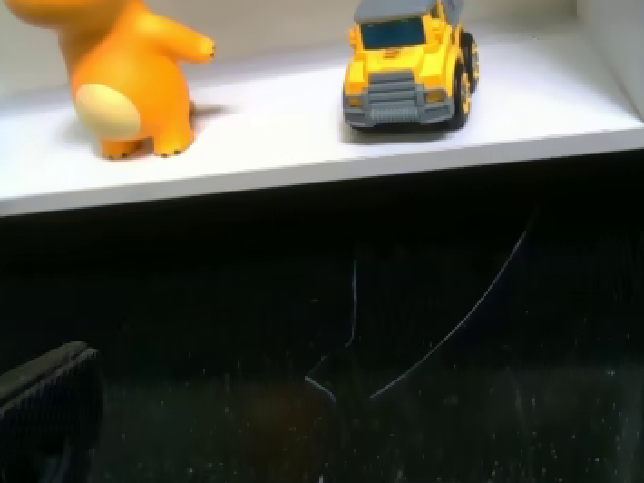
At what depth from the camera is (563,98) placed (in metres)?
0.304

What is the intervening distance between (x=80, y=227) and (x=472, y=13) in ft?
1.183

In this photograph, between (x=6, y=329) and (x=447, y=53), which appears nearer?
(x=447, y=53)

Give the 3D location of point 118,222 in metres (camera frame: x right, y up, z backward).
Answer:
(-0.167, 0.016, -0.493)

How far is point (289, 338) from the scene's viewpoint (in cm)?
33.6

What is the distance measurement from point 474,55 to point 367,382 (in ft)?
0.616

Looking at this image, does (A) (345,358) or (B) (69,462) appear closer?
(B) (69,462)

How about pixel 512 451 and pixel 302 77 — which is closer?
pixel 512 451

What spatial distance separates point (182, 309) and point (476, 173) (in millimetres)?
228

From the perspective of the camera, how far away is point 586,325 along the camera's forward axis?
29.3cm

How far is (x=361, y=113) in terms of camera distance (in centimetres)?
29.0

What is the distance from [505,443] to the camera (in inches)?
9.99

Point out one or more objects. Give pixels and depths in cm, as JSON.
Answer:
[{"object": "yellow truck", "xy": [410, 49], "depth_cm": 28.0}]

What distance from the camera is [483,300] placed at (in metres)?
0.324

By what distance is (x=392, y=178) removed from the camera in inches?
17.64

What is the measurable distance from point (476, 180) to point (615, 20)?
0.149 m

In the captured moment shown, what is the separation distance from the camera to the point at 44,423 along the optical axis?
0.086 meters

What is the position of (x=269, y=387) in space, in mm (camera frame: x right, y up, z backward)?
(-27, -75, -310)
